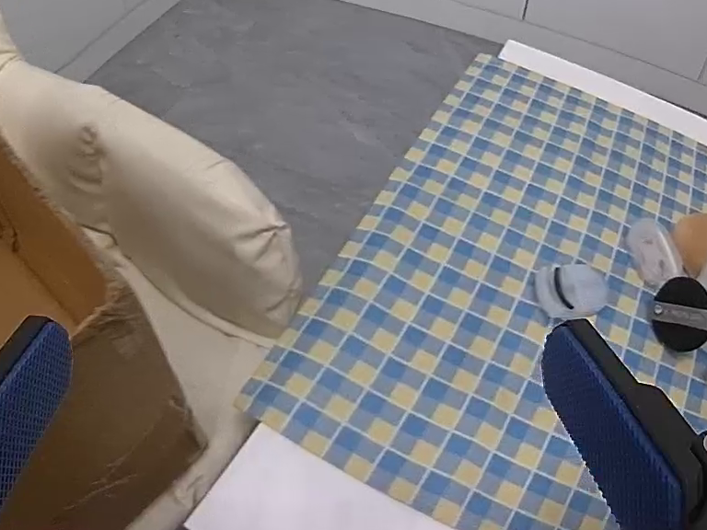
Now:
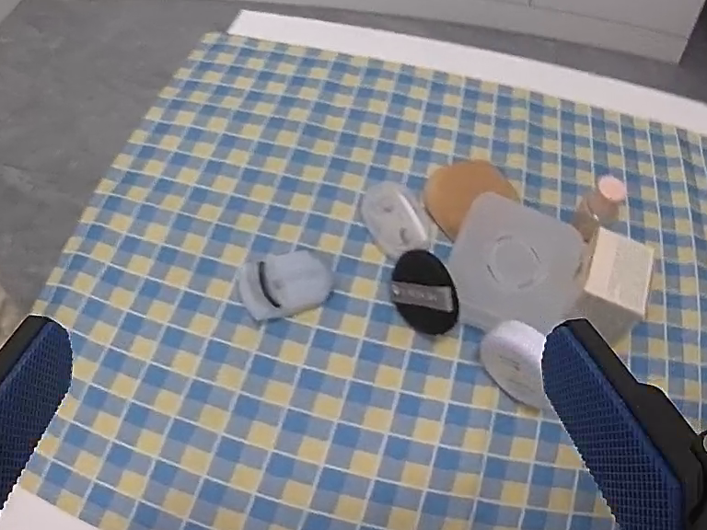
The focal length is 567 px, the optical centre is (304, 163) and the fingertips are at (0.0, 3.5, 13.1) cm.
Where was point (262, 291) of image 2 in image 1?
[558, 293]
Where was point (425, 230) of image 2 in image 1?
[676, 264]
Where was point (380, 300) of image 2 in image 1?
[639, 317]
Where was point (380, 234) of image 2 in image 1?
[643, 261]
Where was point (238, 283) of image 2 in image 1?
[534, 284]
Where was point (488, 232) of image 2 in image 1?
out of view
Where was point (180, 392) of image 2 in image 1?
[477, 373]
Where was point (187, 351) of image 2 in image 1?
[484, 338]
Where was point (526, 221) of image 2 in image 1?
out of view
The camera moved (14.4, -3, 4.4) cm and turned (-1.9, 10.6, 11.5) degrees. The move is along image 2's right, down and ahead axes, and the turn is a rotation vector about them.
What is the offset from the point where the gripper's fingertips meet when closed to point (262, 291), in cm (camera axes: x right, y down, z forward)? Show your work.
Match in image 1: (558, 293)
Lens distortion: too large to triangulate
Depth ≈ 33.6 cm
Right of the camera = (x - centre x) × depth / focal length = (262 - 304) × 33.6 / 567 = -2.5 cm
Down from the camera = (y - centre y) × depth / focal length = (291 - 163) × 33.6 / 567 = 7.6 cm
Offset = (right, down, depth) - fingertips = (-2.5, 7.6, 33.6) - (0.0, 3.5, 13.1) = (-2.5, 4.1, 20.5) cm
If I closed now, would that point be between the fingertips? no
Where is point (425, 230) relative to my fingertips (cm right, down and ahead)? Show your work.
Match in image 1: (676, 264)
Lens distortion: too large to triangulate
Depth ≈ 36.5 cm
Right of the camera ≈ 8.0 cm
Down from the camera ≈ 4.4 cm
Offset = (right, down, depth) - fingertips = (8.0, 4.4, 36.5) - (0.0, 3.5, 13.1) = (8.0, 0.9, 23.4) cm
If I closed now, would that point be between the fingertips? no
